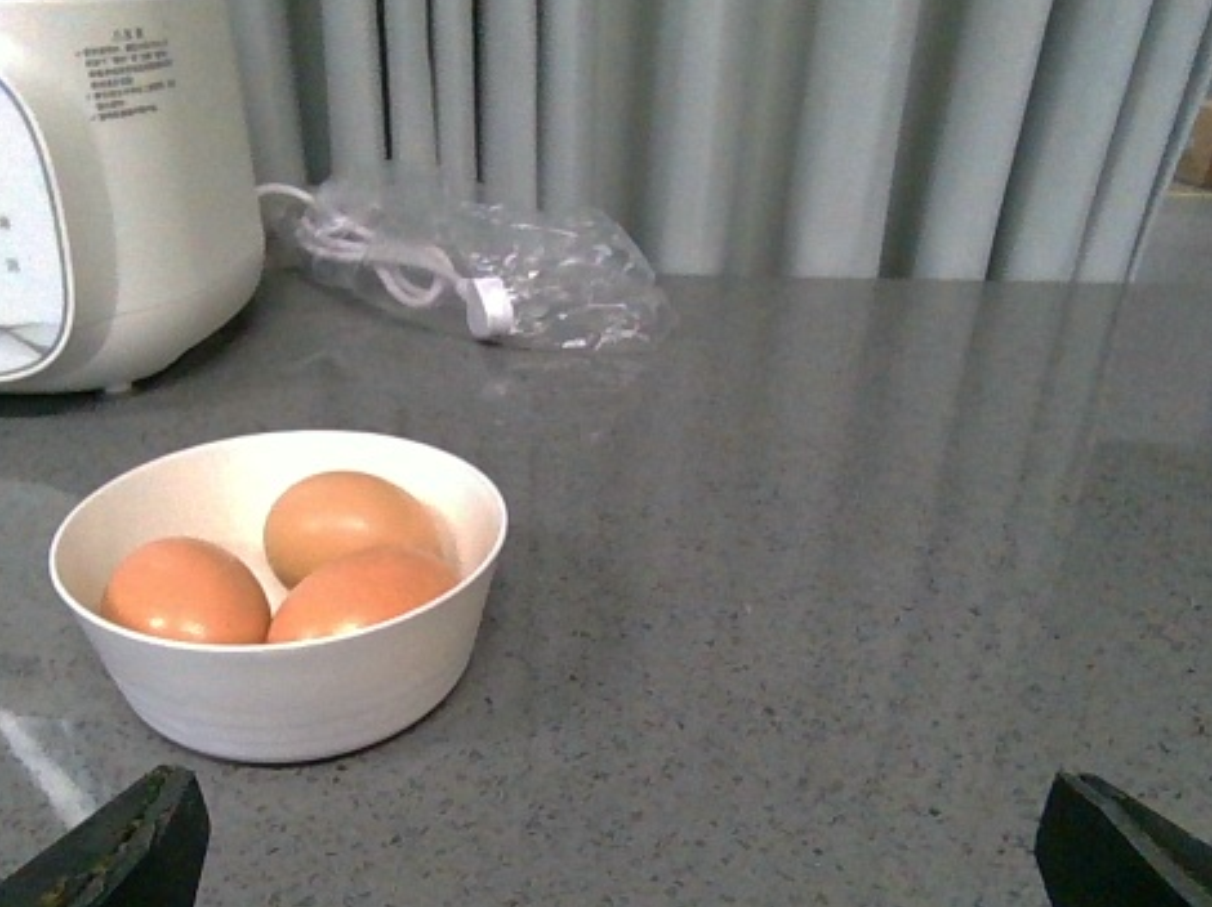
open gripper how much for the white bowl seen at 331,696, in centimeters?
10.3 centimeters
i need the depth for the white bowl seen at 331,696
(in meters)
0.241 meters
